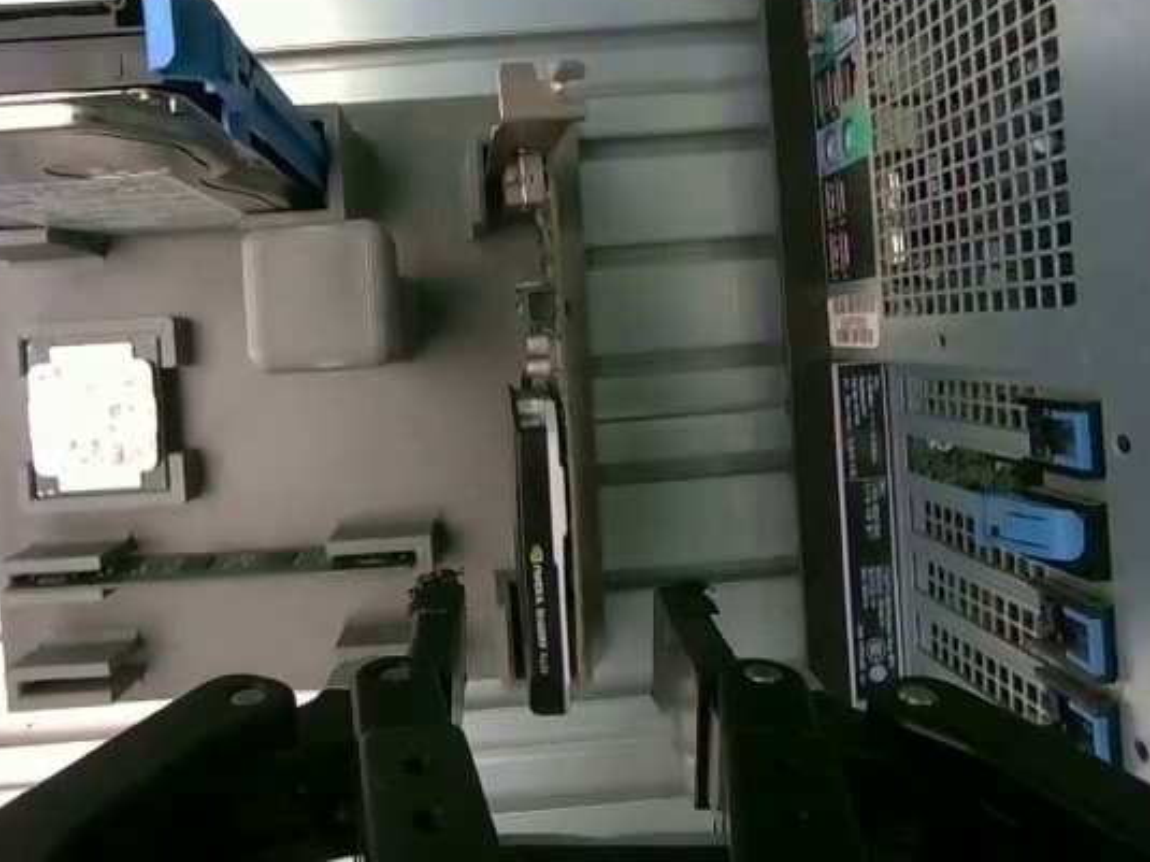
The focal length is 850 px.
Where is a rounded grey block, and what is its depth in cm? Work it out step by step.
Location: (321, 291)
Edges: (244, 300), (398, 292)
Apparent size = sqrt((398 - 244)^2 + (300 - 292)^2) = 154 px
Physical size: about 3.0 cm
Depth = focal length * physical size / apparent size = 850 * 3.0 / 154 = 16.6 cm
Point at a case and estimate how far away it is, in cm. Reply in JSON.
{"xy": [970, 155], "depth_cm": 20.3}
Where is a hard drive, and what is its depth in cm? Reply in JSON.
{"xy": [44, 140], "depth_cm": 16.4}
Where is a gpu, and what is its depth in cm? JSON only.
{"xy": [547, 478], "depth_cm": 22.9}
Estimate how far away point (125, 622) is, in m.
0.302
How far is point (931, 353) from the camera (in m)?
0.227
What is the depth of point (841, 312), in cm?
28.1
